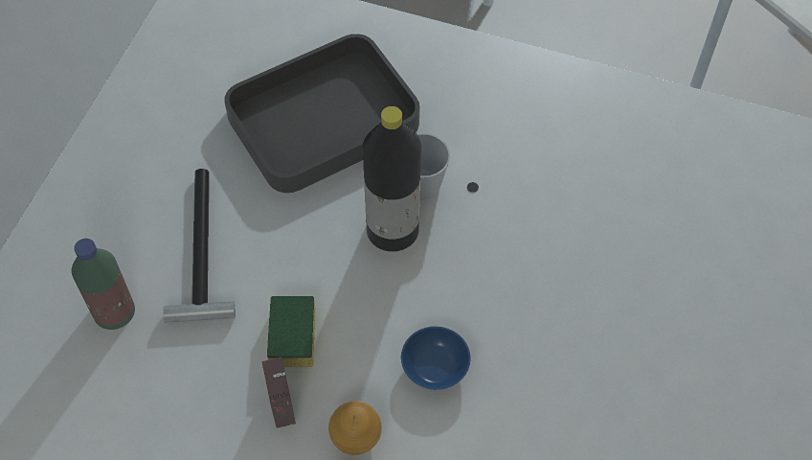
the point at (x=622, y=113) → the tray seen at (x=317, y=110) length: 0.5 meters
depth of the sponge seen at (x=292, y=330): 1.7 meters
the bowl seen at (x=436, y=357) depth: 1.7 meters
